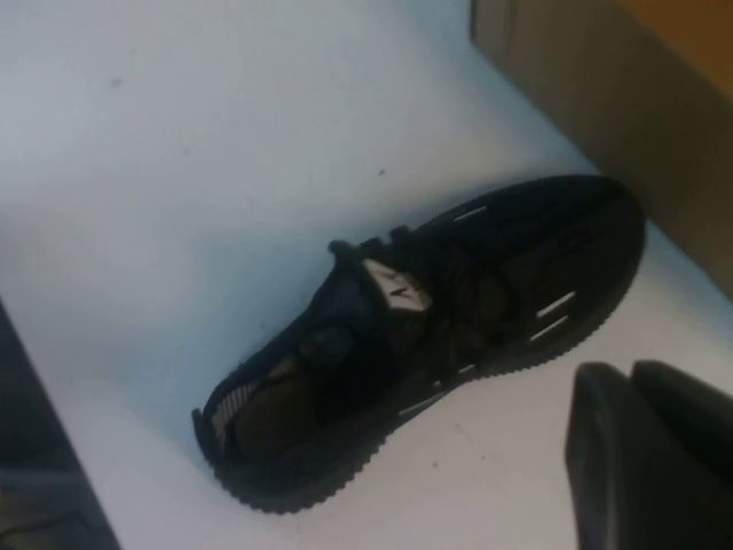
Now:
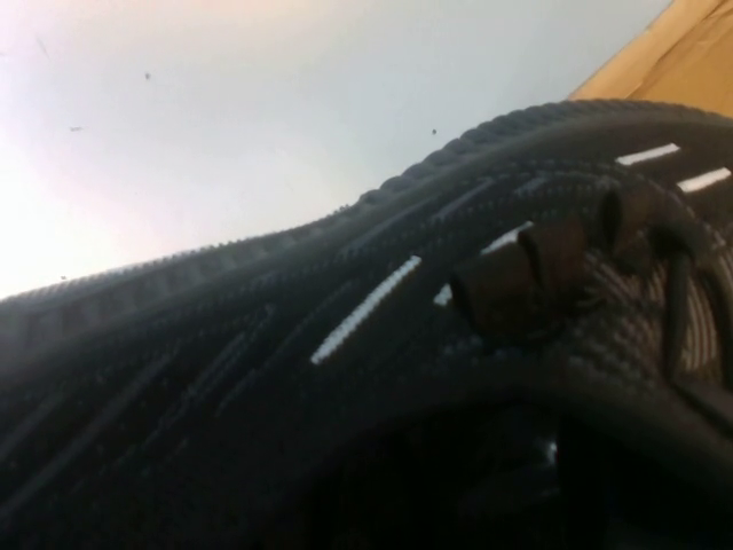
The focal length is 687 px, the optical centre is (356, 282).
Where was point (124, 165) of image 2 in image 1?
out of view
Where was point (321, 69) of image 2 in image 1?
out of view
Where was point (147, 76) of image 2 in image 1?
out of view
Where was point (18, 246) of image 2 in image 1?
[112, 18]
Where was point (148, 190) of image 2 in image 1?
out of view
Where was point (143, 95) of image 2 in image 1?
out of view
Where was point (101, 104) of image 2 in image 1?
out of view
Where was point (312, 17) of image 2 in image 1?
out of view
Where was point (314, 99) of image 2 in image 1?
out of view
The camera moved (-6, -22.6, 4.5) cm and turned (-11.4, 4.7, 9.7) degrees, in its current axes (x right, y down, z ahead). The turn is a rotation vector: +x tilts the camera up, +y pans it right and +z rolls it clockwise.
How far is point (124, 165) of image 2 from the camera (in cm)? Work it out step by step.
In image 1: out of view, so can't triangulate
Estimated depth ≈ 40.0 cm
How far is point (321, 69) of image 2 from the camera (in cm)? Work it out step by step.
In image 1: out of view, so can't triangulate
Estimated depth ≈ 40.8 cm
